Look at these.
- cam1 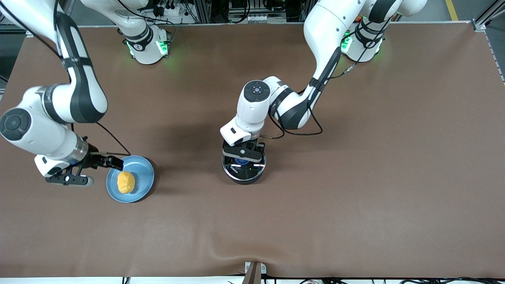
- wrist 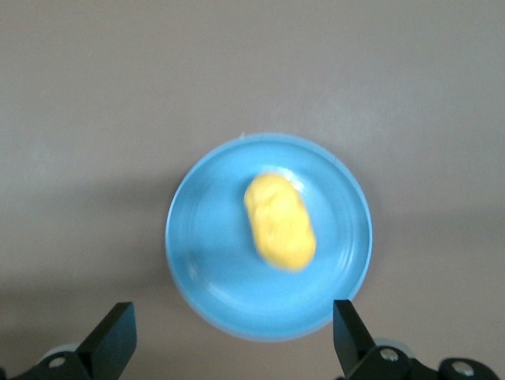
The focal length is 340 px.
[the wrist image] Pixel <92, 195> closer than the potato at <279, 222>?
nope

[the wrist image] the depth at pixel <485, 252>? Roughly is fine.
34 cm

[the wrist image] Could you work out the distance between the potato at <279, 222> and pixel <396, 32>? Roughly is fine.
22 cm

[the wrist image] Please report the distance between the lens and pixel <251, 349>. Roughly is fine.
35 cm

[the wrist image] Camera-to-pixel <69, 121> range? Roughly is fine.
34 cm

